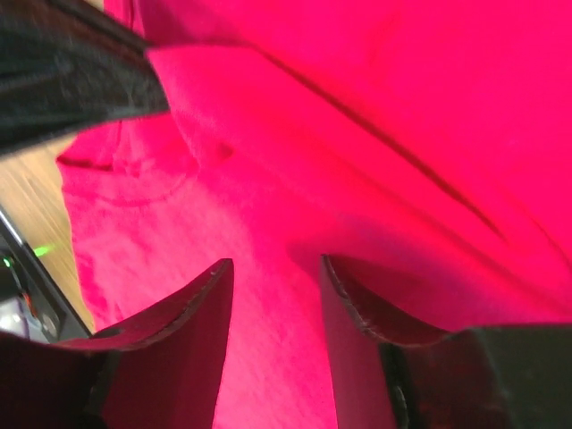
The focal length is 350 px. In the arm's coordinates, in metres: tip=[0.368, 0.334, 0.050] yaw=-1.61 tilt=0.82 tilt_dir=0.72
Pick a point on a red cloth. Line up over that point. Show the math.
Red cloth: pixel (390, 134)
Where the gripper would land: (290, 254)
Gap right in the picture ≈ 0.044 m
Gap up in the picture ≈ 0.054 m
Picture right, in the arm's axes = (cos(yaw), sin(yaw)) = (cos(-1.61), sin(-1.61)) = (-0.039, -0.999)
Picture up, in the arm's axes = (-sin(yaw), cos(yaw)) = (0.999, -0.039)
Move = gap right × picture right + gap up × picture up = 0.044 × (-0.039, -0.999) + 0.054 × (0.999, -0.039) = (0.052, -0.046) m
New position = tip + move = (0.368, 0.334) + (0.052, -0.046) = (0.420, 0.288) m
Length of the move = √(0.052² + (-0.046)²) = 0.069 m
Lined up already (within 0.02 m)? 0.069 ≥ 0.02, so no
